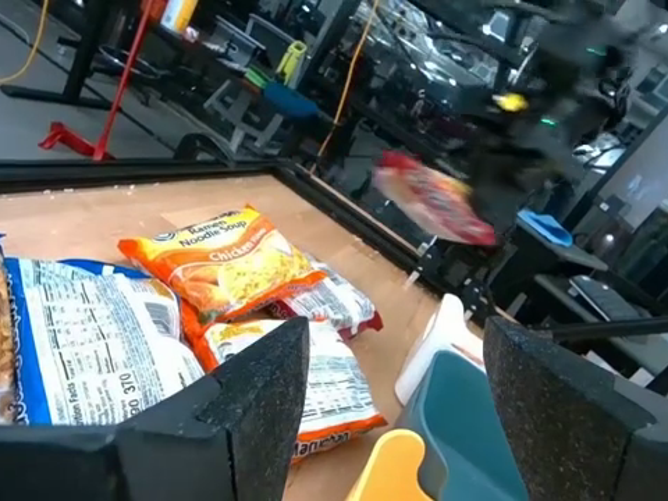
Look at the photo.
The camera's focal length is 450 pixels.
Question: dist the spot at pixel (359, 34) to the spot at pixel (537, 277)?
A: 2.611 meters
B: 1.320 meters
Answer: A

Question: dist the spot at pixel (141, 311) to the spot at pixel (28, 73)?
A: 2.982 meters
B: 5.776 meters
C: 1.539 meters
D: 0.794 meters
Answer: A

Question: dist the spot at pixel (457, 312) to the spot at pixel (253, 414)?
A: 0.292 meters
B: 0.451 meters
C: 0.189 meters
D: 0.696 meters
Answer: B

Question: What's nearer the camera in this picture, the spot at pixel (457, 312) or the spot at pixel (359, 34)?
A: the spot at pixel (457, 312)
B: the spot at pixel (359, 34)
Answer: A

